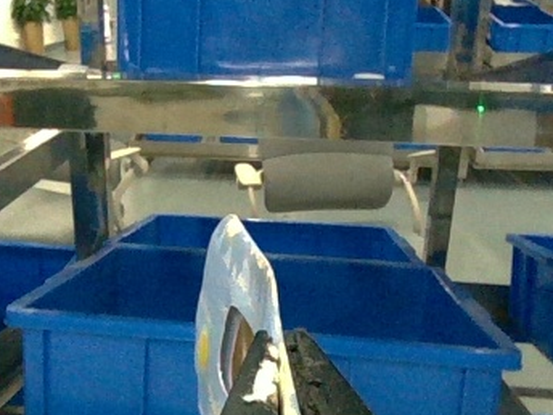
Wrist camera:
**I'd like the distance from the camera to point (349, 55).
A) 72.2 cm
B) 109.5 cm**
A)

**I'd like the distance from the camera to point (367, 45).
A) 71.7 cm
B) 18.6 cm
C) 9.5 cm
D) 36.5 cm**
A)

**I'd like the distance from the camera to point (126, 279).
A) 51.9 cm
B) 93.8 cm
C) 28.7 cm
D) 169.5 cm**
B)

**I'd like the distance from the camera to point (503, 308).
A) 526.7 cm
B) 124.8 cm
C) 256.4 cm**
B)

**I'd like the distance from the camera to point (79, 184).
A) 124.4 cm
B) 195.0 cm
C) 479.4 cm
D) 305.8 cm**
A)

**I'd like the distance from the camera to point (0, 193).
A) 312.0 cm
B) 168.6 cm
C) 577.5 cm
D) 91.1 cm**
D)

